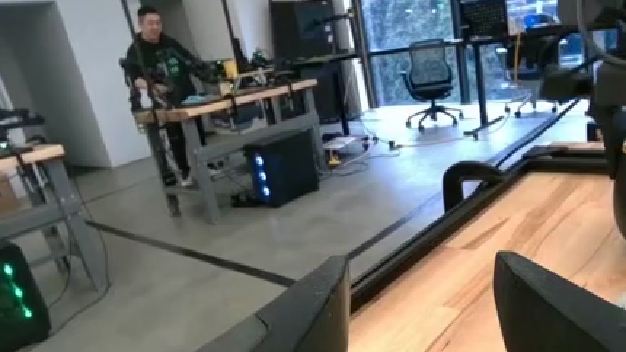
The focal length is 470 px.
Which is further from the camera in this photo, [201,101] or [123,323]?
[201,101]

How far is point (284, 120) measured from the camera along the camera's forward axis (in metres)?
3.71

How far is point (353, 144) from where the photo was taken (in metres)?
4.29

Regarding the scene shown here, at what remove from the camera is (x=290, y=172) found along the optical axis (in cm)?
323.0

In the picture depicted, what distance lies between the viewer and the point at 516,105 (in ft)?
13.65

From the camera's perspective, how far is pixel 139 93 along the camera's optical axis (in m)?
3.31

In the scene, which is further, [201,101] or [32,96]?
[32,96]

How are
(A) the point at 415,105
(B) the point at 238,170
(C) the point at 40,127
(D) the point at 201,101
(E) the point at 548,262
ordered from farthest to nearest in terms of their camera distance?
(A) the point at 415,105 → (B) the point at 238,170 → (D) the point at 201,101 → (C) the point at 40,127 → (E) the point at 548,262

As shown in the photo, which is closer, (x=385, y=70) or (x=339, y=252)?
(x=339, y=252)

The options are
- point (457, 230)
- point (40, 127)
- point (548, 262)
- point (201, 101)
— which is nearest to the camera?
point (548, 262)

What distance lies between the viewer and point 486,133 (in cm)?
390.8

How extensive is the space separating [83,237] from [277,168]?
1193 millimetres

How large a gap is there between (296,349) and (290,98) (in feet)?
11.93

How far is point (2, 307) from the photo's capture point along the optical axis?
2020 mm

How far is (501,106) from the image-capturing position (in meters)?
4.25

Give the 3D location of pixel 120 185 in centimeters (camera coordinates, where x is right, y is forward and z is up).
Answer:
(-172.6, 453.0, -9.1)

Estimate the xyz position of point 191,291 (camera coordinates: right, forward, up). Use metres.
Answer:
(-0.549, 2.238, -0.534)

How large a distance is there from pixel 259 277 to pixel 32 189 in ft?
3.79

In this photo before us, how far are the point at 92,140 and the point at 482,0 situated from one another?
377.8 centimetres

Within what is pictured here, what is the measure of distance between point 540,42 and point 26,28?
14.982ft

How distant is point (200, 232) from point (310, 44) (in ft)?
5.90

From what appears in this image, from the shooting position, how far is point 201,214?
132.12 inches

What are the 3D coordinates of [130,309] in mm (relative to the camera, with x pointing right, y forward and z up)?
(-808, 2210, -599)
